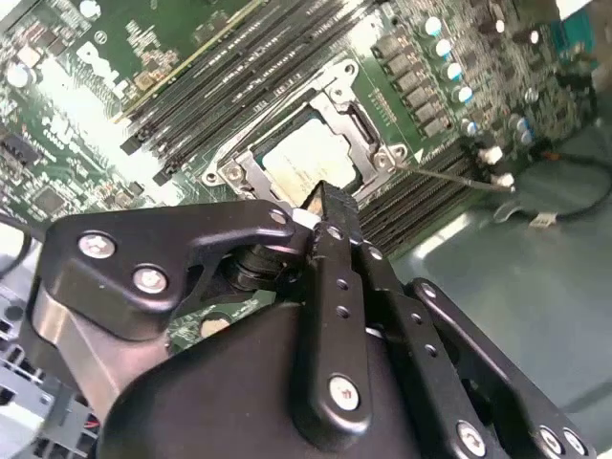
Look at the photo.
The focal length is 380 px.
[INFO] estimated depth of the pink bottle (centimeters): pink bottle not found
[INFO] depth of the pale square (centimeters): 20.9
